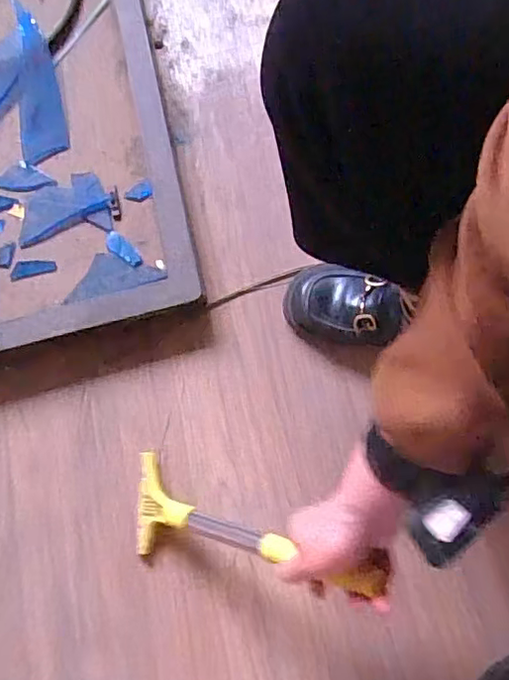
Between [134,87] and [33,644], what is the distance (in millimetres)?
615

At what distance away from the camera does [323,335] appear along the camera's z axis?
24.45 inches

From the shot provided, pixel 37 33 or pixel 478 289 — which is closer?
pixel 478 289

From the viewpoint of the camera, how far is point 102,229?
682 millimetres

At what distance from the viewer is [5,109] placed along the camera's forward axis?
70.5cm

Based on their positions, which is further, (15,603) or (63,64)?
(63,64)

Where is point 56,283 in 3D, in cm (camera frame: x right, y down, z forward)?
(-22.7, -6.9, 66.9)

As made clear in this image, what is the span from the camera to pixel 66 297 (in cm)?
66.2

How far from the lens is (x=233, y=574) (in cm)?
64.6

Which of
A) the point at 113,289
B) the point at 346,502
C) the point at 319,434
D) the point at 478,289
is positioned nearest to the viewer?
the point at 478,289

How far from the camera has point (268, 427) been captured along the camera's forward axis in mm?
615

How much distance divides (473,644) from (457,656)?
0.020 metres

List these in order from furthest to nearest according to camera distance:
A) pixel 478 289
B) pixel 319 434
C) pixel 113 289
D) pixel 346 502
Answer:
pixel 113 289 → pixel 319 434 → pixel 346 502 → pixel 478 289

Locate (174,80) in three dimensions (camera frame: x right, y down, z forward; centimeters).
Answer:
(-10.5, -34.2, 71.2)

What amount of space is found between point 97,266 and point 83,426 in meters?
0.180

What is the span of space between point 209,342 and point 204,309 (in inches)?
1.66

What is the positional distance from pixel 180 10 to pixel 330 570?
698mm

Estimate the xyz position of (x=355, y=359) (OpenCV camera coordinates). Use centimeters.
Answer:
(10.7, 1.7, 60.6)

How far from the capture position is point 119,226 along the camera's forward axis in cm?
68.4

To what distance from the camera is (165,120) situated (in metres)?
0.689

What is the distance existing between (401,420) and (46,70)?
0.637m

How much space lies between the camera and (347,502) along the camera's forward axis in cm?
43.5

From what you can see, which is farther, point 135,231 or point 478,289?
point 135,231
